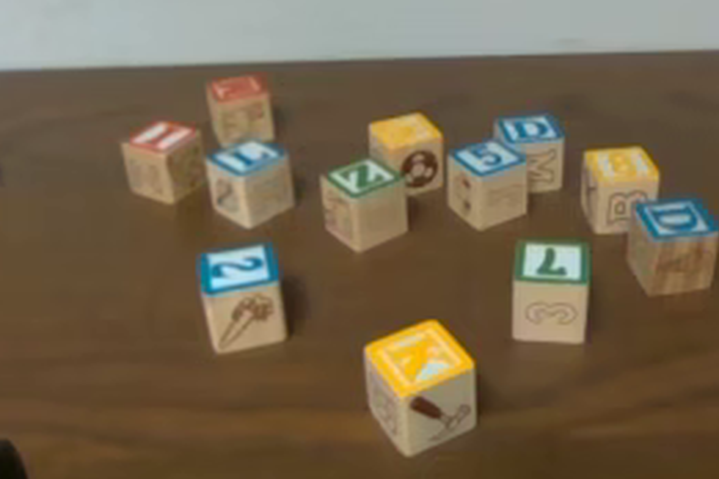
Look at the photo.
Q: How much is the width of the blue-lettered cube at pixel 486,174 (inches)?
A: roughly 1.5 inches
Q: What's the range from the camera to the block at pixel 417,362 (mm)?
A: Roughly 310 millimeters.
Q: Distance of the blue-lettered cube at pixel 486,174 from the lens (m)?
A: I'd estimate 0.423 meters.
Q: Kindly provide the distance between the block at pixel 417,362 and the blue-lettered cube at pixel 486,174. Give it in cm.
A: Straight line: 13.4 centimeters.
